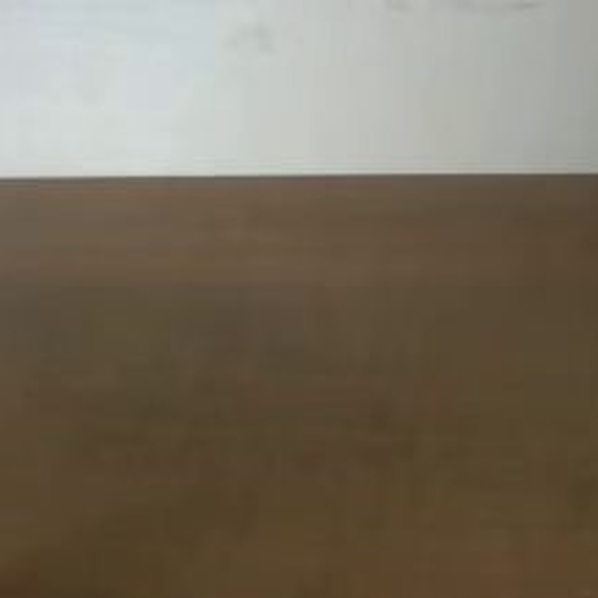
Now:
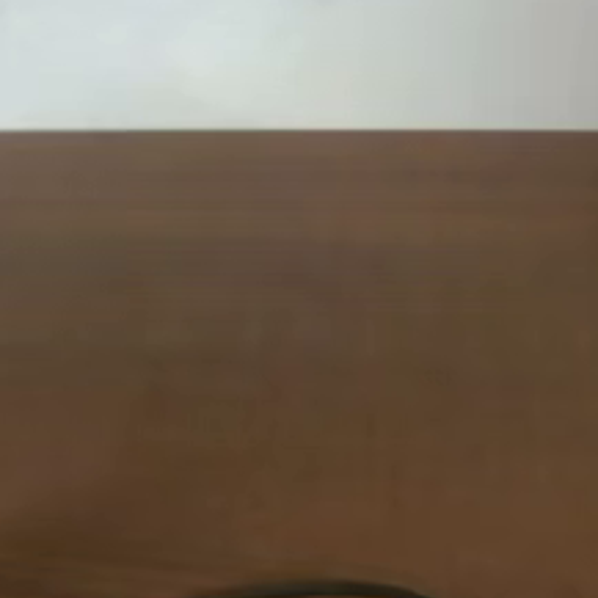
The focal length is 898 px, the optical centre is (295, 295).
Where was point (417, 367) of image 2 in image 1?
[357, 409]
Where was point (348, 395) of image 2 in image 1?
[286, 438]
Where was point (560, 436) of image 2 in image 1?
[502, 475]
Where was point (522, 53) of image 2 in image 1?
[458, 99]
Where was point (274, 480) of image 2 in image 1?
[209, 528]
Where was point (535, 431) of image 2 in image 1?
[477, 470]
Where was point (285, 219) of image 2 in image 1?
[224, 263]
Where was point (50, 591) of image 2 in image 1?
out of view
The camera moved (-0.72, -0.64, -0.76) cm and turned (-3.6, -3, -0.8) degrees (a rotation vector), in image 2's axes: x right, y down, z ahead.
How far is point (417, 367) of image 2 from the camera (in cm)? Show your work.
Match in image 1: (357, 409)
Lens distortion: small
Without the rotation = (357, 409) rotated by (3.6, 3, 0.8) degrees = (403, 354)
Shift in x = 403 − 417 = -14 px
Pixels from centre = 403 − 295 = 108 px
Depth = (focal length × move right − pixels from centre × move ahead) / shift = (898 × (-0.72) − 108 × (-0.76)) / (-14) = (-646.56 − (-82.08)) / (-14) = -564.48 / (-14) = 40.3 cm
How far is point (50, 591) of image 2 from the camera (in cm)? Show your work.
Match in image 1: out of view, so can't triangulate
Depth by eye ≈ 31.7 cm
